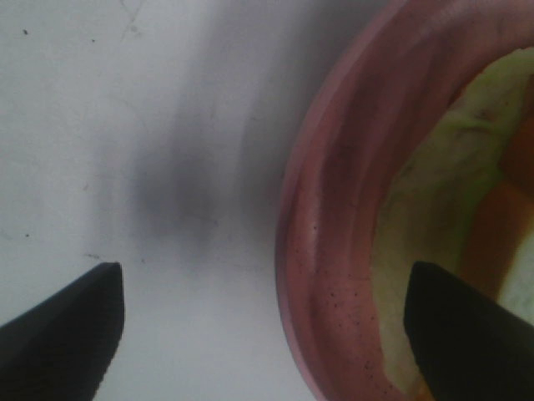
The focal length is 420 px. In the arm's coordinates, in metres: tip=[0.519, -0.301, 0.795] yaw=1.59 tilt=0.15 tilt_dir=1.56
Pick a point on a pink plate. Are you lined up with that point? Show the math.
Pink plate: pixel (397, 78)
Spot straight below the gripper: (249, 227)
Error right in the image ~ 0.047 m
Error up in the image ~ 0.056 m
Image right, in the arm's axes = (cos(yaw), sin(yaw)) = (cos(1.59), sin(1.59)) = (-0.019, 1.000)
Image up, in the arm's axes = (-sin(yaw), cos(yaw)) = (-1.000, -0.019)
Move = error right * image right + error up * image up = 0.047 * (-0.019, 1.000) + 0.056 * (-1.000, -0.019) = (-0.057, 0.046) m
Goal = tip + move = (0.519, -0.301) + (-0.057, 0.046) = (0.462, -0.255) m
Length of the move = sqrt((-0.057)**2 + 0.046**2) = 0.073 m
Lined up (within 0.02 m)? 0.073 >= 0.02, so no
